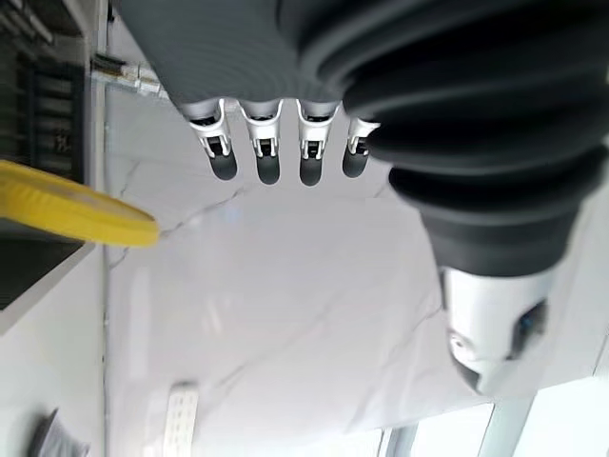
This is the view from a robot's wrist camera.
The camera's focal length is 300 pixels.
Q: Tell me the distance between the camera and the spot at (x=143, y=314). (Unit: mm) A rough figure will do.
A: 703
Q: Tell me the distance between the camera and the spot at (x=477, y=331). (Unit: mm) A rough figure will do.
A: 95
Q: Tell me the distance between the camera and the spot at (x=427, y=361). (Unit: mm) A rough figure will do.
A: 1107
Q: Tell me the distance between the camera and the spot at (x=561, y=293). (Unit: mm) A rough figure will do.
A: 1066
